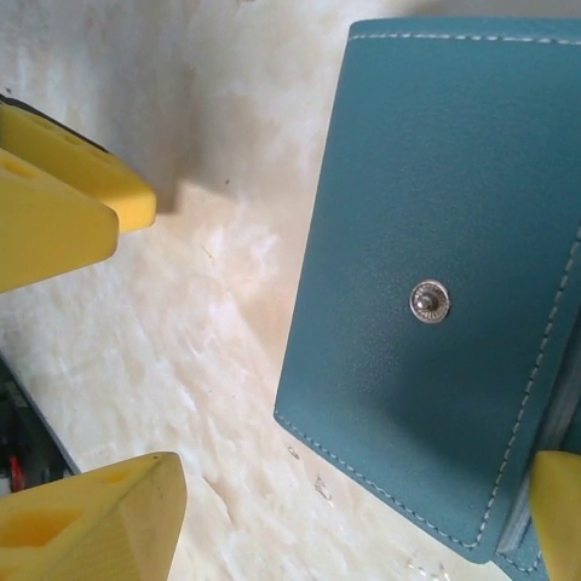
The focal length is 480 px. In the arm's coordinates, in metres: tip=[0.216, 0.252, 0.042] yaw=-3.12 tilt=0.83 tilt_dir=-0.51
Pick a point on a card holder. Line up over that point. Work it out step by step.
Card holder: at (476, 242)
Going straight down, the gripper lands at: (405, 453)
Offset right in the image ≈ 0.017 m
Offset up in the image ≈ 0.046 m
Image right, in the arm's axes = (cos(yaw), sin(yaw)) = (cos(-3.12), sin(-3.12)) = (-1.000, -0.022)
Image up, in the arm's axes = (-sin(yaw), cos(yaw)) = (0.022, -1.000)
Move = offset right × image right + offset up × image up = 0.017 × (-1.000, -0.022) + 0.046 × (0.022, -1.000) = (-0.016, -0.046) m
Target = tip + move = (0.216, 0.252) + (-0.016, -0.046) = (0.200, 0.206) m
Distance to move = √((-0.016)² + (-0.046)²) = 0.049 m
Lined up already (within 0.02 m)? 0.049 ≥ 0.02, so no
